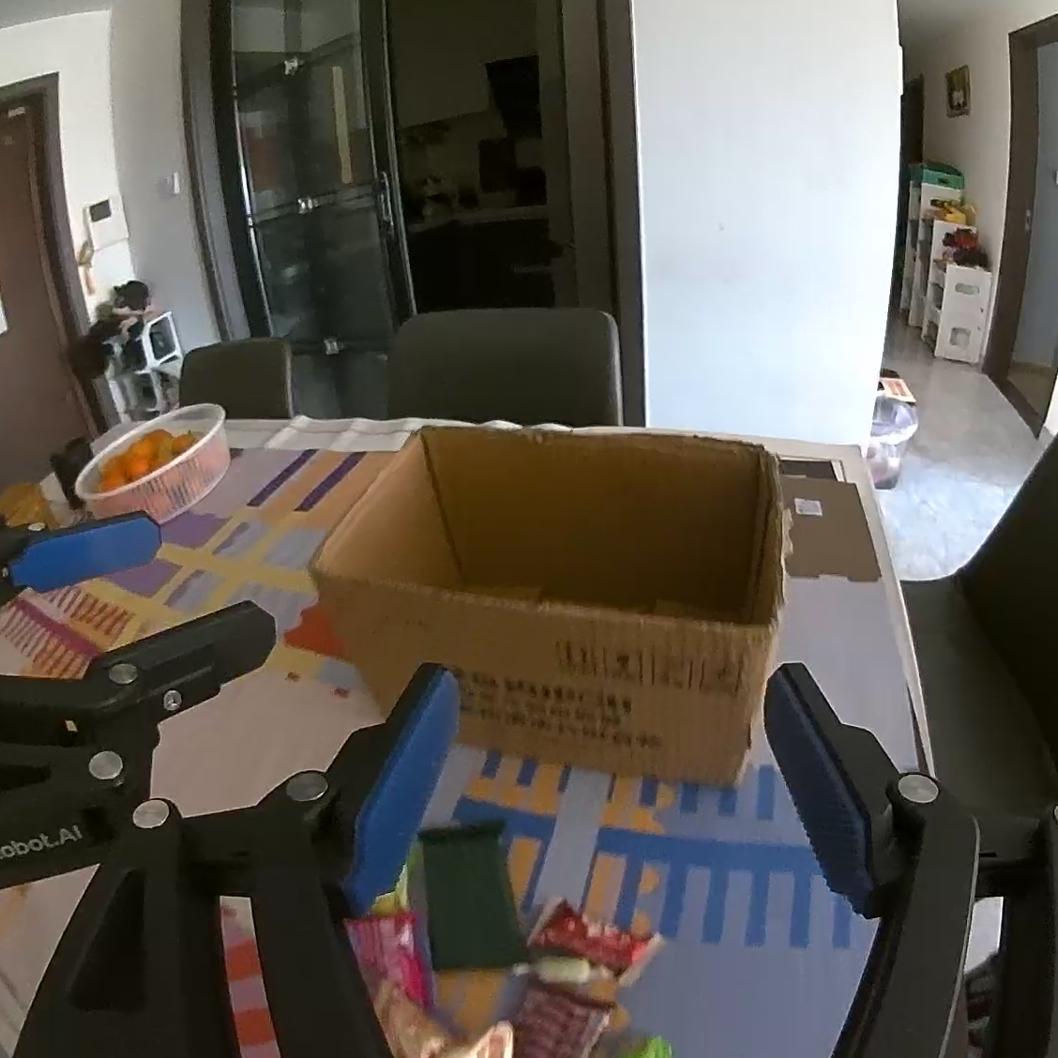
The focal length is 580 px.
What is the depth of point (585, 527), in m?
0.395
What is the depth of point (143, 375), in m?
1.650
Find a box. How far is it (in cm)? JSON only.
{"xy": [595, 582], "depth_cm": 42.5}
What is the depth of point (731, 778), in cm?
30.1
